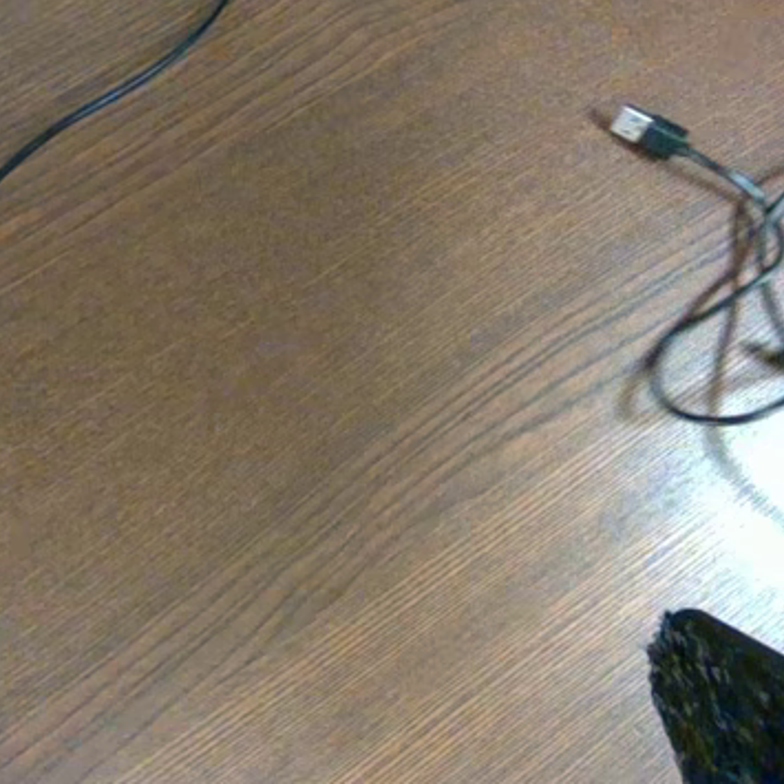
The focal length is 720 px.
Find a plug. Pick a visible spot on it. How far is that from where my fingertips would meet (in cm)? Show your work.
Where the fingertips would meet: pixel (323, 641), depth ≈ 9.5 cm
Plug: pixel (661, 135), depth ≈ 30.5 cm
Forward = object depth - fingertip depth = 30.5 - 9.5 = 21.0 cm
Right of the fingertips ≈ 14.3 cm
Down from the fingertips ≈ -14.2 cm
Distance = √(forward² + right² + down²) = √(21.0² + 14.3² + (-14.2)²) = 29.1 cm
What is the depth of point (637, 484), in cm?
29.4
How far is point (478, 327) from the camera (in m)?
0.292
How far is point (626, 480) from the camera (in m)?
0.293
